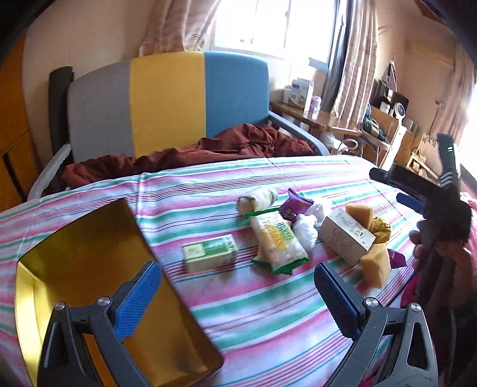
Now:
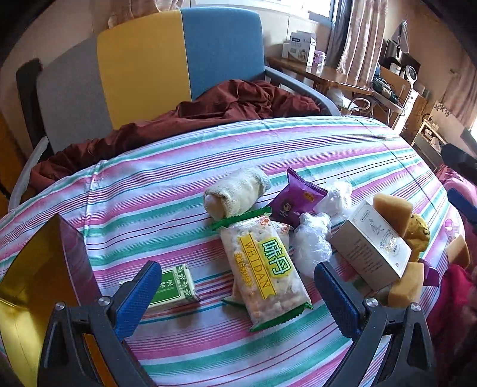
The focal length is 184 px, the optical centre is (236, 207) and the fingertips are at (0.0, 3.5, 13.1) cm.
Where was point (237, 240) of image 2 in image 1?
[261, 222]
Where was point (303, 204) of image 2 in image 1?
[298, 209]
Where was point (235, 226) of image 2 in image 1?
[260, 216]
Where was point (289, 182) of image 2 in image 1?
[290, 196]
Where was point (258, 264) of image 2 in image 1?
[275, 233]
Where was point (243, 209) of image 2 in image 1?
[263, 208]
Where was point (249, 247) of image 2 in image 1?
[269, 225]
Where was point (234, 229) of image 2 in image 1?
[259, 217]
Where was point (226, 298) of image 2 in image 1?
[254, 258]
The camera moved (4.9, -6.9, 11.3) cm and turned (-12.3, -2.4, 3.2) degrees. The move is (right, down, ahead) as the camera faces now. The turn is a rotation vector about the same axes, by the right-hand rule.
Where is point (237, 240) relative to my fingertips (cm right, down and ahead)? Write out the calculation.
Same point in image 1: (261, 222)
Lens distortion: small
With the camera's turn undone = (261, 222) rotated by (12.3, 2.4, -3.2) degrees = (269, 181)
Disparity in y = 181 - 240 = -59 px
Pixels from centre = 181 - 207 = -26 px
Depth = (focal length * move down - pixels from centre * move ahead) / disparity = (184 * (-6.9) - (-26) * 11.3) / (-59) = (-1269.6 - (-293.8)) / (-59) = -975.8 / (-59) = 16.5 cm
Right of the camera ≈ 0.0 cm
Down from the camera ≈ 3.1 cm
From the fingertips = (right, down, depth) - fingertips = (0.0, 3.1, 16.5) - (0.0, 3.5, 13.1) = (0.0, -0.4, 3.4) cm
Between the fingers? no
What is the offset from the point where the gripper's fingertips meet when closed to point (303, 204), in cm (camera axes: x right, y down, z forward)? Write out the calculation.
Same point in image 1: (298, 209)
Lens distortion: small
With the camera's turn undone = (298, 209) rotated by (12.3, 2.4, -3.2) degrees = (307, 165)
Disparity in y = 165 - 204 = -39 px
Pixels from centre = 165 - 207 = -42 px
Depth = (focal length * move down - pixels from centre * move ahead) / disparity = (184 * (-6.9) - (-42) * 11.3) / (-39) = (-1269.6 - (-474.6)) / (-39) = -795 / (-39) = 20.4 cm
Right of the camera ≈ 7.7 cm
Down from the camera ≈ -0.3 cm
From the fingertips = (right, down, depth) - fingertips = (7.7, -0.3, 20.4) - (0.0, 3.5, 13.1) = (7.7, -3.8, 7.3) cm
Between the fingers? no
